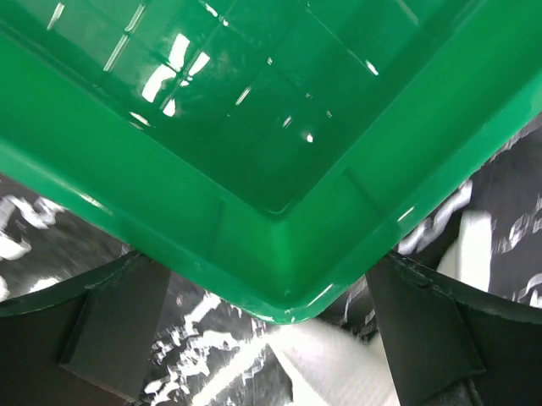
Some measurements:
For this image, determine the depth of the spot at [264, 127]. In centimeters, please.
Close to 15.9 centimeters.
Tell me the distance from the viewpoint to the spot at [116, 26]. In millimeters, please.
It's about 136 millimeters away.
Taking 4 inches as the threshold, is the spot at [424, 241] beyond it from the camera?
yes
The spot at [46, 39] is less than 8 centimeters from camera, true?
no
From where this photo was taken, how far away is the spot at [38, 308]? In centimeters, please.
The spot at [38, 308] sits about 6.6 centimeters away.
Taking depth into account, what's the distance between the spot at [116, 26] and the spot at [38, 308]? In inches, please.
It's about 4.7 inches.
